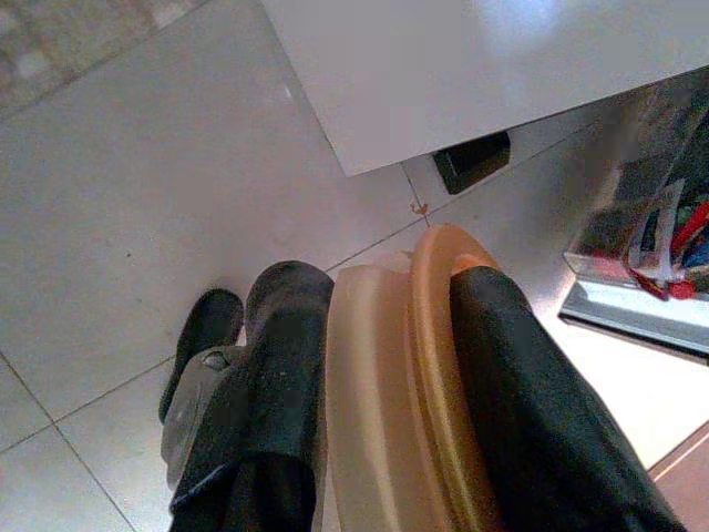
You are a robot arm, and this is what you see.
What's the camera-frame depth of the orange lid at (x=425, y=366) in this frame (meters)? Approx. 0.068 m
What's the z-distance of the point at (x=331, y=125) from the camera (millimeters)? Approx. 567 mm
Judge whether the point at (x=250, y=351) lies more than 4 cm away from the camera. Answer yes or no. Yes
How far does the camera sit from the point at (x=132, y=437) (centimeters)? Approx. 59.5 cm
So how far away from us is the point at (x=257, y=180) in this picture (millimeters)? Approx. 597 mm
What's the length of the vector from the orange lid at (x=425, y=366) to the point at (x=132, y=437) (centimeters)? Approx. 65.3 cm
